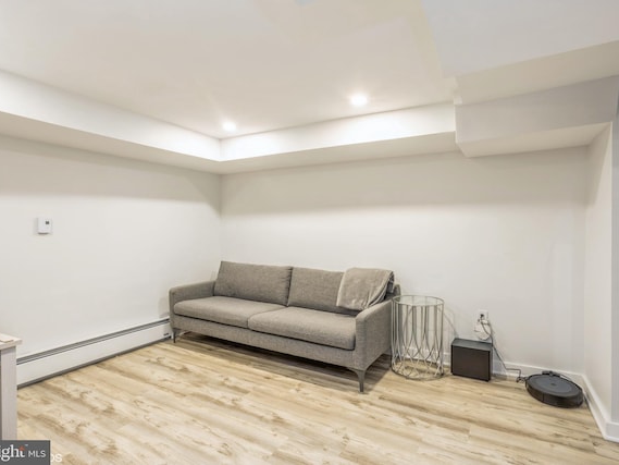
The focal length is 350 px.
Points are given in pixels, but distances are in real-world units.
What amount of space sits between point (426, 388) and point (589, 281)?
4.84ft

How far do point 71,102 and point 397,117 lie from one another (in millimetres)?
2493

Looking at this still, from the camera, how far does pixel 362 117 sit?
300 centimetres

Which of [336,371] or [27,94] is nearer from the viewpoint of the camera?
[27,94]

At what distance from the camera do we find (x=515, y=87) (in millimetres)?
2109

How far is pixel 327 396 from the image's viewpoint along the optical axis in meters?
2.65

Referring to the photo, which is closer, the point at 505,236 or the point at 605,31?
the point at 605,31

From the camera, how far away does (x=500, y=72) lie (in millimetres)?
1907

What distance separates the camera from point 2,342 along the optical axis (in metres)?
2.00

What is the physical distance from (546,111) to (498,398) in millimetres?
2059

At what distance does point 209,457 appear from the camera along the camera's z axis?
1974 millimetres

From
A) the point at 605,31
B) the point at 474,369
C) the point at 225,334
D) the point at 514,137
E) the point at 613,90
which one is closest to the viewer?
the point at 605,31

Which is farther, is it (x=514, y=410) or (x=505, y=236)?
(x=505, y=236)

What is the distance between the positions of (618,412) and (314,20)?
2.76 m

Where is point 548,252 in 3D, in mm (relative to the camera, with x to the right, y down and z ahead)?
(1973, 162, 2767)

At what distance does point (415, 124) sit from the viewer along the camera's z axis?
276 cm

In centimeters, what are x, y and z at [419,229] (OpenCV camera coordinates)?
(108, -3, 333)

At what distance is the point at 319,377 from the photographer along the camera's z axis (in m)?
2.99

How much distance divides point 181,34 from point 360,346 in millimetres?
2375

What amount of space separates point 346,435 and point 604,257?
1991mm

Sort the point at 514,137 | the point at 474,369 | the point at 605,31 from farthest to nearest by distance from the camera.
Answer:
the point at 474,369 > the point at 514,137 > the point at 605,31

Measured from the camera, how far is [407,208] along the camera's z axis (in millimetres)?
3387

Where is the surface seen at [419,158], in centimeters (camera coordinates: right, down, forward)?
(108, -72, 333)
